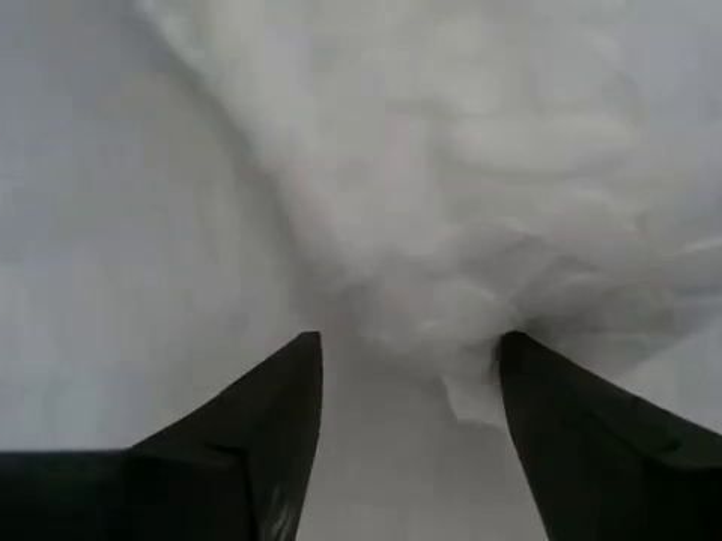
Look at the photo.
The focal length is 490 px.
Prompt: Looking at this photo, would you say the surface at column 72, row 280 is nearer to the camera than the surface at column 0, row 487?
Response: no

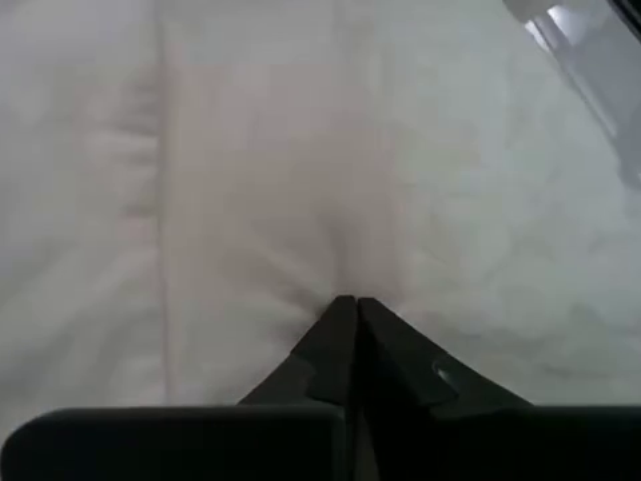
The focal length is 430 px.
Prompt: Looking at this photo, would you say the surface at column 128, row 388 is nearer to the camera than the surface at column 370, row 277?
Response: yes

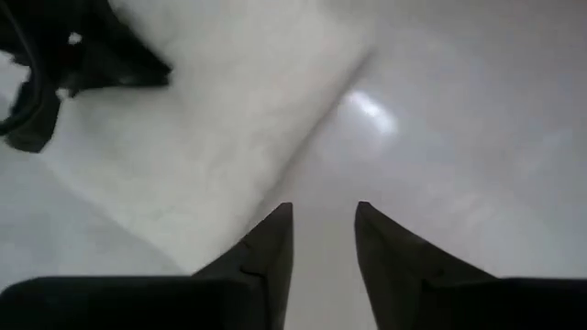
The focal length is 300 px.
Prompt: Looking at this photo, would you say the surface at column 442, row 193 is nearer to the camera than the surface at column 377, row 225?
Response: no

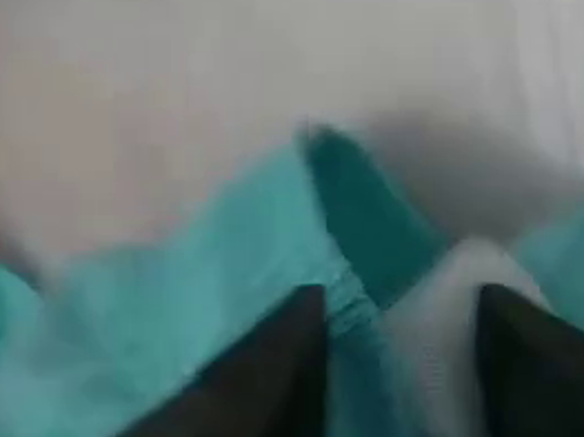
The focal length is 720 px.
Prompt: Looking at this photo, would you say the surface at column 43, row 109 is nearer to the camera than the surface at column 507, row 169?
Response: no

